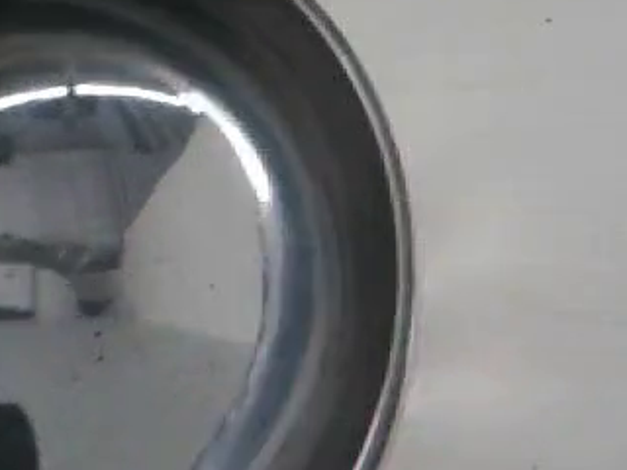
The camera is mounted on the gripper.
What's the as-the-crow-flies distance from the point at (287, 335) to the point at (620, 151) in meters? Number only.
0.085
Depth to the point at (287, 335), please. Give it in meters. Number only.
0.209
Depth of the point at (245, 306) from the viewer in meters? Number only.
0.221
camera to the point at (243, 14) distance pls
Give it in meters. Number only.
0.177
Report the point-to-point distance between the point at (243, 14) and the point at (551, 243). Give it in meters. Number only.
0.085
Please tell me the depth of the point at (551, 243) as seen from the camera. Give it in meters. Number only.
0.211
